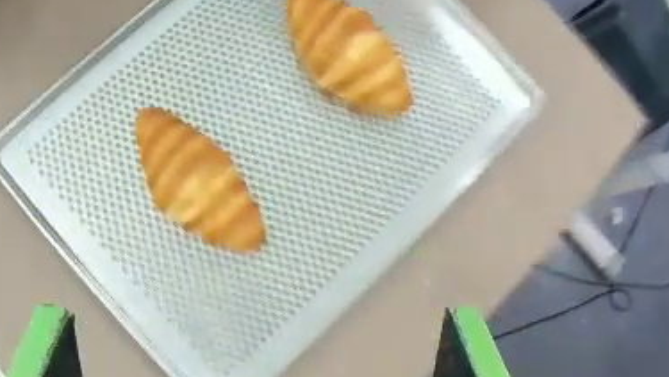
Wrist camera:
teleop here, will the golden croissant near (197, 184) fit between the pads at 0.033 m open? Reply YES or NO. NO
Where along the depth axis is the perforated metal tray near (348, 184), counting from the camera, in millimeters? 545 mm
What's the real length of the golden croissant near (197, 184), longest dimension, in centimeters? 14.2 cm
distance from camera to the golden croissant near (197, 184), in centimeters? 49.2 cm
